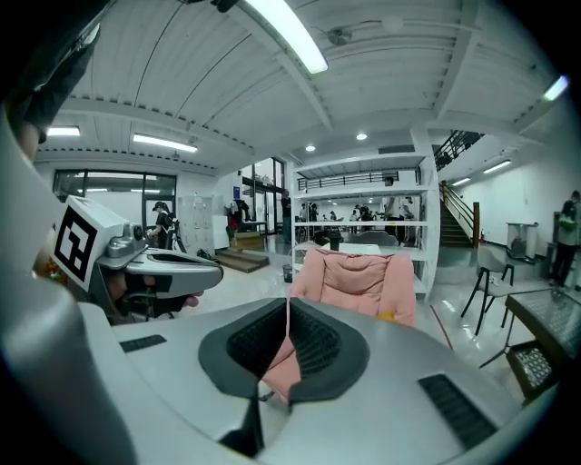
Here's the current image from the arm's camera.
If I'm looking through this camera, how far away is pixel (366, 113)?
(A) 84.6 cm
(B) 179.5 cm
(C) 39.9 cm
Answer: (B)
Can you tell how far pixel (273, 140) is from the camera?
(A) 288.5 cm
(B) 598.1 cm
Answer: (A)
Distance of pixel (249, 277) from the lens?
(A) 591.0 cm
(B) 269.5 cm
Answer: (B)
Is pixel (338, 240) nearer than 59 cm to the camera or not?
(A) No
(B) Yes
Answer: (A)
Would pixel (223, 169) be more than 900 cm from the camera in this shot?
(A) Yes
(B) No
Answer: (B)
